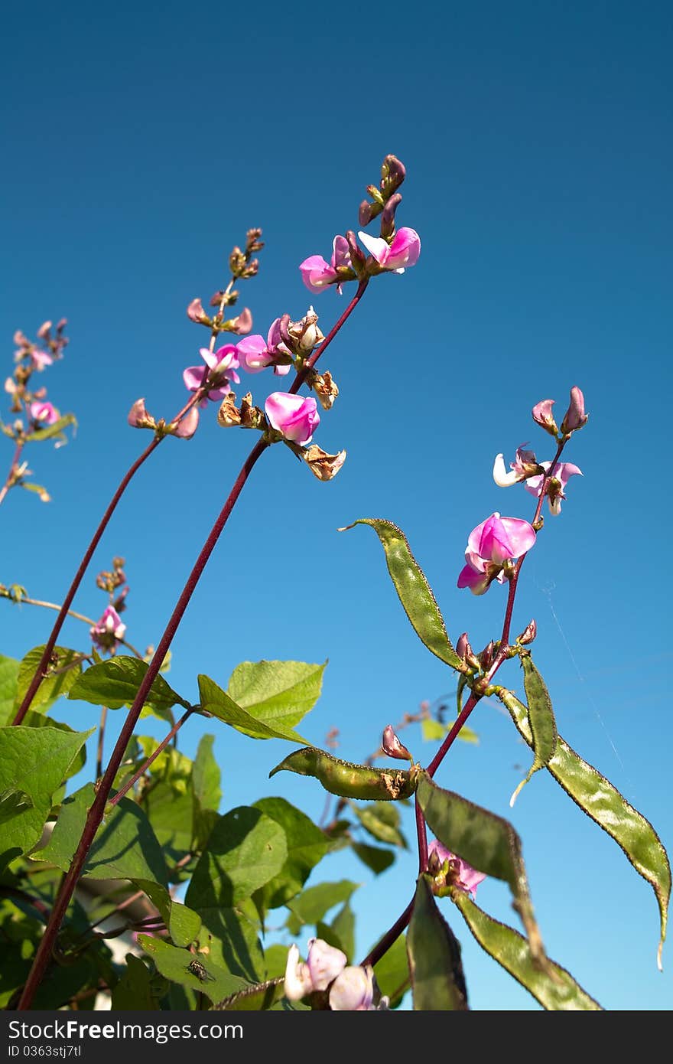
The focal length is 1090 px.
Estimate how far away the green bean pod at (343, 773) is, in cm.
33.2
